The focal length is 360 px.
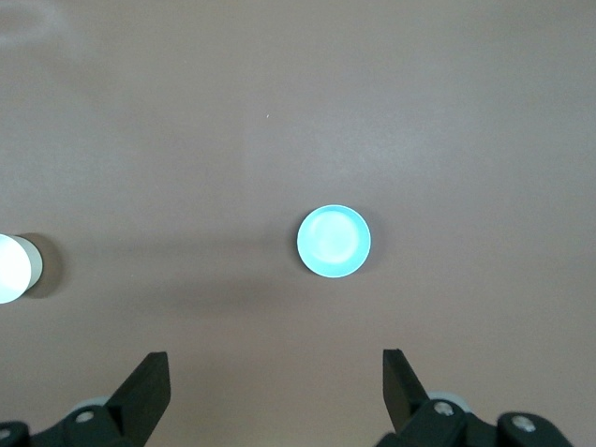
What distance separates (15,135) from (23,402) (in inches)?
19.52

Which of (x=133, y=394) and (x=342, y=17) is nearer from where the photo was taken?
(x=133, y=394)

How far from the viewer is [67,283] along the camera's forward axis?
2.159ft

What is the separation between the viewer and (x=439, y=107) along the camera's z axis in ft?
1.99

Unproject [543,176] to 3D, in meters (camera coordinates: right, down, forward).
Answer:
(0.423, -0.081, 0.615)

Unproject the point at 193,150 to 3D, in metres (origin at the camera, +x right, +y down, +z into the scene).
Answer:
(-0.180, -0.126, 0.626)

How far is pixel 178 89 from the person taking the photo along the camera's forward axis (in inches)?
24.24

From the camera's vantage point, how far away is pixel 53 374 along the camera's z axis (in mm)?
677

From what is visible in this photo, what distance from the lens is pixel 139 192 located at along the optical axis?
0.64m

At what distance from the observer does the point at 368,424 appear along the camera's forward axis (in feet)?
2.21

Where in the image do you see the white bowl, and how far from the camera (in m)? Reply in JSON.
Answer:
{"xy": [9, 268], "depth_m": 0.594}

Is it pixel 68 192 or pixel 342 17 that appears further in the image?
pixel 68 192

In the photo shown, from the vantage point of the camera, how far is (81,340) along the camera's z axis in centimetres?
66.9

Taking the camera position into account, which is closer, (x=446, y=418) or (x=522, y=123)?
(x=446, y=418)

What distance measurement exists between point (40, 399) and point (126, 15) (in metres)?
0.71

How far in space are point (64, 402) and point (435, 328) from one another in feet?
2.32

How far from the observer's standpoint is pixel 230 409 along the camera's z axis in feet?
2.22

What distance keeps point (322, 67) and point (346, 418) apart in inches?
24.82

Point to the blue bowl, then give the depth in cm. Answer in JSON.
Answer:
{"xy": [334, 241], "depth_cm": 62.9}
